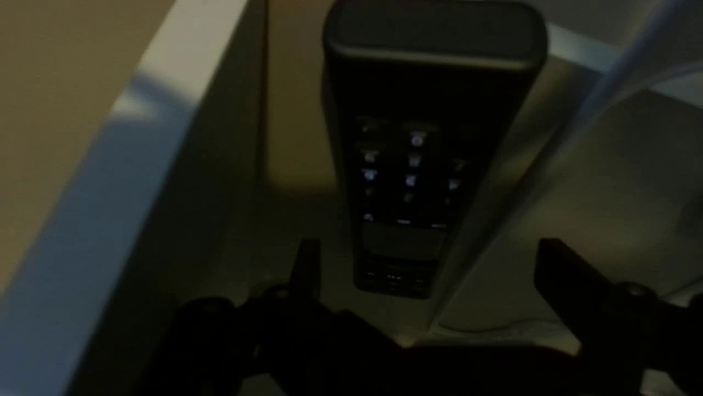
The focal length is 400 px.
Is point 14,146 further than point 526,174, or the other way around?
point 14,146

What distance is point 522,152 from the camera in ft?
0.461

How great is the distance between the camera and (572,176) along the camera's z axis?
5.81 inches

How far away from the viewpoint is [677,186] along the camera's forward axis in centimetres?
14.4

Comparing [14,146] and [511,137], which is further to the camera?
[14,146]

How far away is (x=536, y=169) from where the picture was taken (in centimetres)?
14.2

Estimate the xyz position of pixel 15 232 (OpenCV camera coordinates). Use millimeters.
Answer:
(-327, 32, 389)

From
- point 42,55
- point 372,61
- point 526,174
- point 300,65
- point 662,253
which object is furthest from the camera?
point 42,55

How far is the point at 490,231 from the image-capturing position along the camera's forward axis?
0.190 metres

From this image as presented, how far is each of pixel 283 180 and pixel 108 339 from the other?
0.375 ft

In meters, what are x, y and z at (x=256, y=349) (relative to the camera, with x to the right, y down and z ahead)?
(-0.028, 0.042, 0.114)

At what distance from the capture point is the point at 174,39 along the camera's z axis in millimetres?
84

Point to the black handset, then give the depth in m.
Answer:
[423,148], 0.109 m

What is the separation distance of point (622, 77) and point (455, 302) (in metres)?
0.220

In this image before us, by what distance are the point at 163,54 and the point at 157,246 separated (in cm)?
3.8

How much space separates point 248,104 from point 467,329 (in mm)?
316

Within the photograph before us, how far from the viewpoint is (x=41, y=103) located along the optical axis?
0.369 metres

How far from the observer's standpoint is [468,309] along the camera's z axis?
1.009 feet
